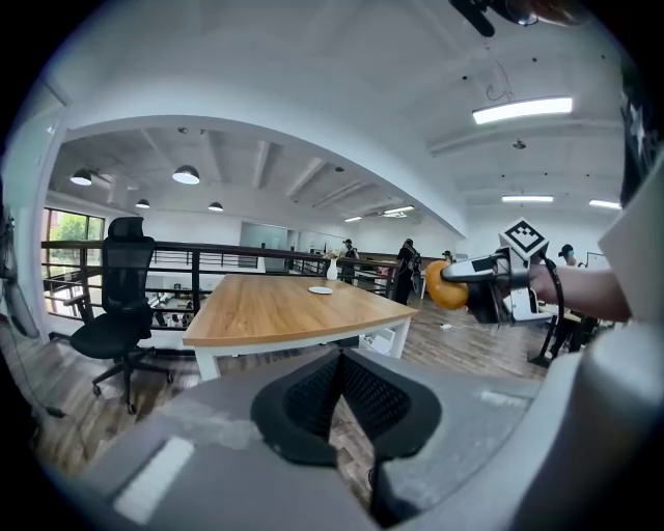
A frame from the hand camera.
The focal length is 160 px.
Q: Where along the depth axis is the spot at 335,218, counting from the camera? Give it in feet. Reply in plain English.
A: Roughly 21.7 feet.
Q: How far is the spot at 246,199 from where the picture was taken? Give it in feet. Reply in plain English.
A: About 17.6 feet from the camera.
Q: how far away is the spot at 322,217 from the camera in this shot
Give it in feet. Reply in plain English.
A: 21.2 feet or so.
